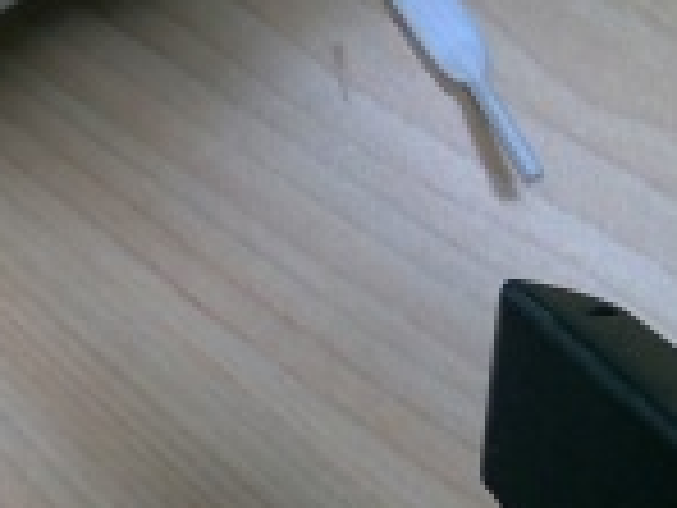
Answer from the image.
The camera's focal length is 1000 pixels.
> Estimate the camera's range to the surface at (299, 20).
16.9 cm
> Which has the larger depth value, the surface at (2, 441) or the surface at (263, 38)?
the surface at (263, 38)
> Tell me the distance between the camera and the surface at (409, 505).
15.3 cm
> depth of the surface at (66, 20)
16.1 cm
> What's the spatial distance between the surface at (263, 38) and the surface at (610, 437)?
10.2 cm
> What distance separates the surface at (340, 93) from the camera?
16.7 cm
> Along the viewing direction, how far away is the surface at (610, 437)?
8.5 cm
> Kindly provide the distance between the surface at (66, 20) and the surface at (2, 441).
7.0 cm
